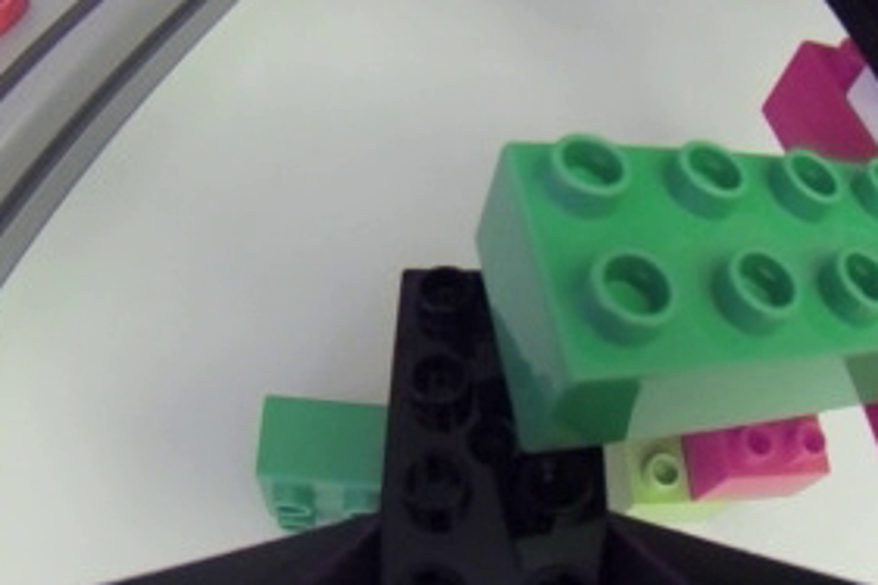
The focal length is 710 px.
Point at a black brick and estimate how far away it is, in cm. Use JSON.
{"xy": [463, 392], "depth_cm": 10.2}
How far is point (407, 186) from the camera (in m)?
0.225
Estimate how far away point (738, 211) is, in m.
0.081
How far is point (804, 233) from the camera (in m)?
0.082
